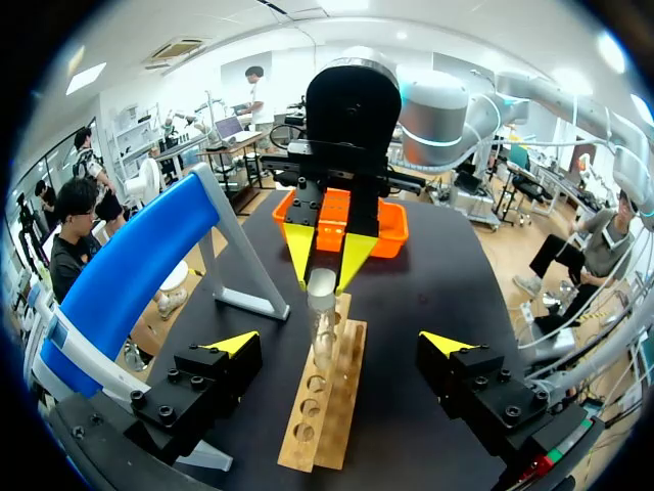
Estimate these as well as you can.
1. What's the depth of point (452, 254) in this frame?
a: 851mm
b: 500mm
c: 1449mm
b
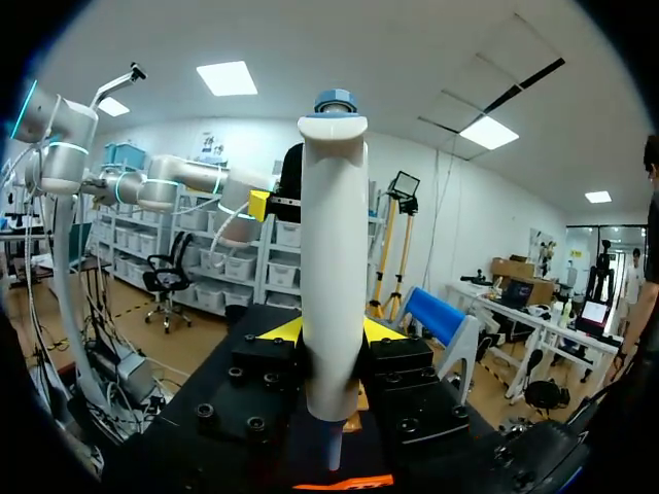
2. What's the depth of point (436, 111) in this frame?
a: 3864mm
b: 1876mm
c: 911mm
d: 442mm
b
